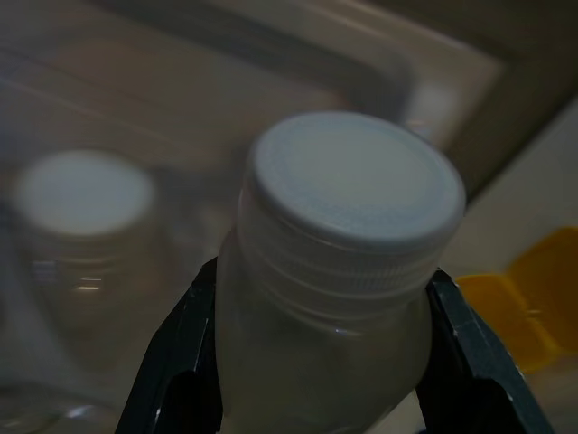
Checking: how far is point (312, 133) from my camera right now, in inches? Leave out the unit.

2.9

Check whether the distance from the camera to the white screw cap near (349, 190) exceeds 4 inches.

no

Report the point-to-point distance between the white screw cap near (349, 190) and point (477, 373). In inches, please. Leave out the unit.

1.6

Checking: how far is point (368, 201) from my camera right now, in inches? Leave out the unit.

2.4

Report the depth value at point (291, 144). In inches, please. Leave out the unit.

2.7

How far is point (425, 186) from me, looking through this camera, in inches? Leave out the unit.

2.6

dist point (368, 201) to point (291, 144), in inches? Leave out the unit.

0.7

